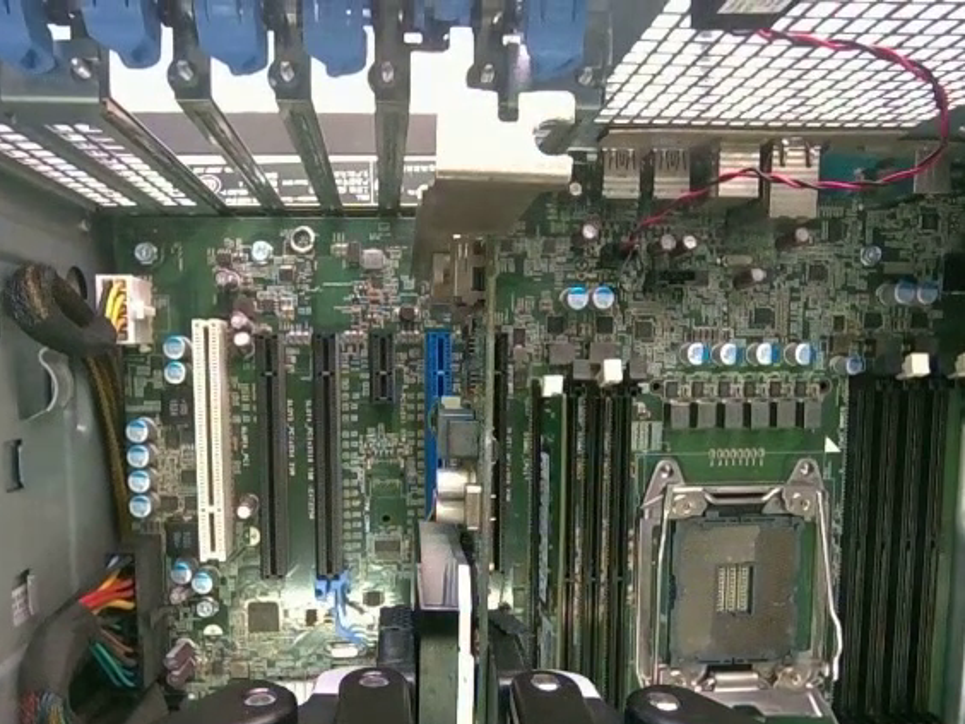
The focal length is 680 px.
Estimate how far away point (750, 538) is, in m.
0.260
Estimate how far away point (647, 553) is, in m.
0.258
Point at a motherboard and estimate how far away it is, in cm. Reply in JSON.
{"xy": [716, 403], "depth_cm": 25.1}
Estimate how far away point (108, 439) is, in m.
0.242
